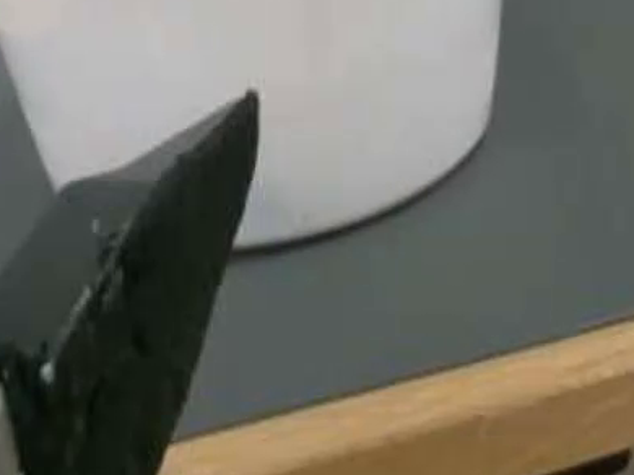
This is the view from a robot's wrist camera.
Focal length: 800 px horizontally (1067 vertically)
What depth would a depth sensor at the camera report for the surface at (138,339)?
About 10.5 cm
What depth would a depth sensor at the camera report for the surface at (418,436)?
About 24.4 cm
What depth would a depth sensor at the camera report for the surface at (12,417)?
About 9.0 cm
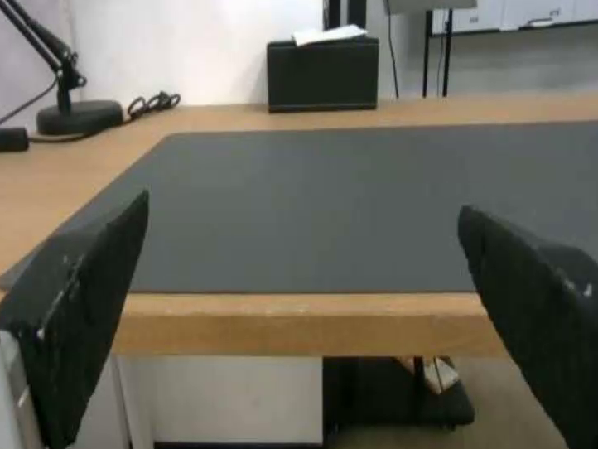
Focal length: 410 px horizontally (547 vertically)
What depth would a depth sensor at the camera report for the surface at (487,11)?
About 270.6 cm
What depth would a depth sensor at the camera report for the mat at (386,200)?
About 39.1 cm
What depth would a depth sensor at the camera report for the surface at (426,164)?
About 48.0 cm
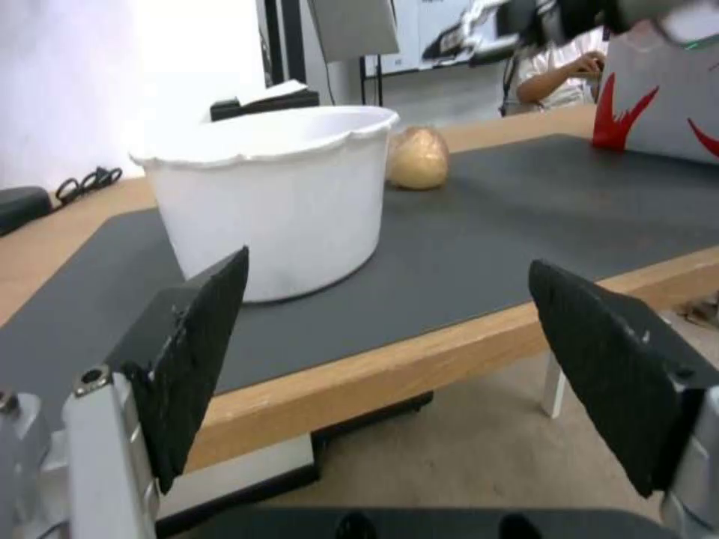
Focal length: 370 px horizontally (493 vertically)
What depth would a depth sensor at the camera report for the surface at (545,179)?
About 50.9 cm
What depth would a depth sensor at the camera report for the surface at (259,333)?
About 27.6 cm
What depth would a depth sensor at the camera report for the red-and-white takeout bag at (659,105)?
About 49.3 cm
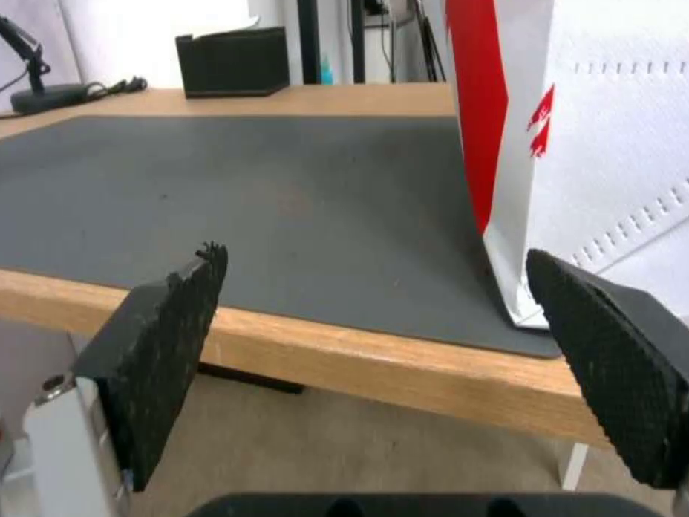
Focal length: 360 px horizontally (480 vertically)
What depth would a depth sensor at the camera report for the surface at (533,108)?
About 19.0 cm
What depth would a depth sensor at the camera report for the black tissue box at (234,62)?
About 75.5 cm
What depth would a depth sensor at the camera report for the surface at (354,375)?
About 22.0 cm
